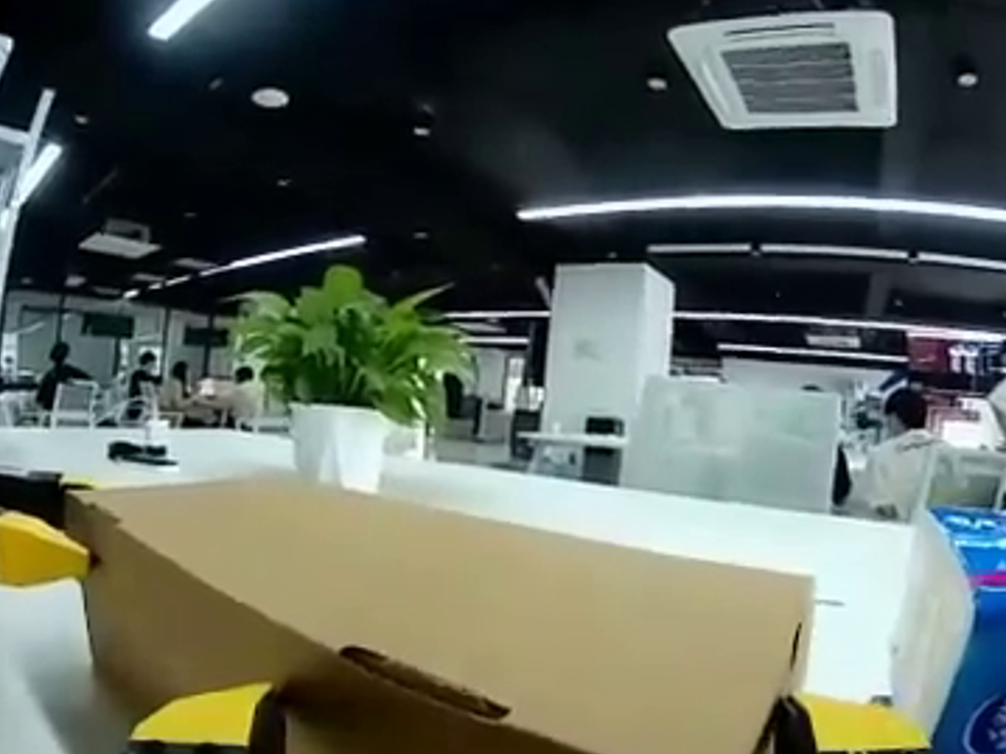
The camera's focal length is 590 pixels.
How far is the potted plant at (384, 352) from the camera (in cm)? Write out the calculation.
Actual size ~ 25.8 cm
Edge pixels: (288, 404), (439, 323)
Size in the image = sqrt((439 - 288)**2 + (404 - 323)**2) = 171 px
Depth = focal length * actual size / size in the image = 590 * 25.8 / 171 = 89.0 cm
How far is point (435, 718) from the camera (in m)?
0.10
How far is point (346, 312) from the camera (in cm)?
82.4
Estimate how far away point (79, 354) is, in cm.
478.2
